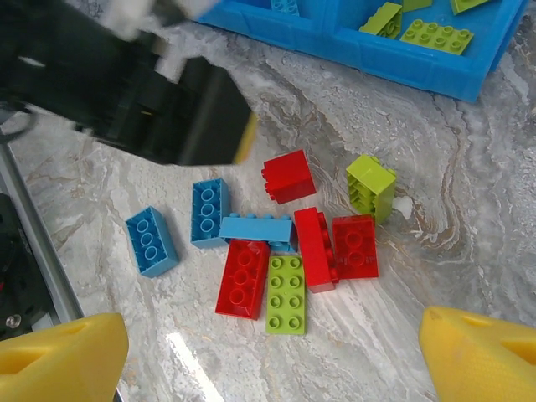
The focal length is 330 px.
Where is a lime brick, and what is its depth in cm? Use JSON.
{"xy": [447, 39], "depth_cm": 33.2}
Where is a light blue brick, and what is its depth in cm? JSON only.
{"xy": [278, 232], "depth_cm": 27.2}
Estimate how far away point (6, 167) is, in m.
0.460
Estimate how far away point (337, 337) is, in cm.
25.4
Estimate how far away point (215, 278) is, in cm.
30.4
